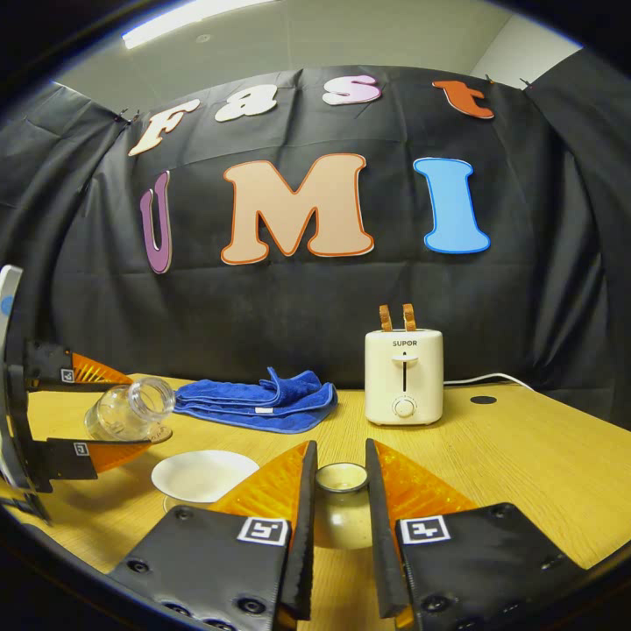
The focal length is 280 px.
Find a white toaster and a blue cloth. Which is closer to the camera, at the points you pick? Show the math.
White toaster: pixel (403, 353), depth ~ 41.4 cm
Blue cloth: pixel (283, 406), depth ~ 50.8 cm
Comparison: 41.4 < 50.8
Closer to the camera: white toaster
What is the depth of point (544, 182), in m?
0.56
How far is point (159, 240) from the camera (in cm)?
68.5
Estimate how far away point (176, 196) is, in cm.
66.1
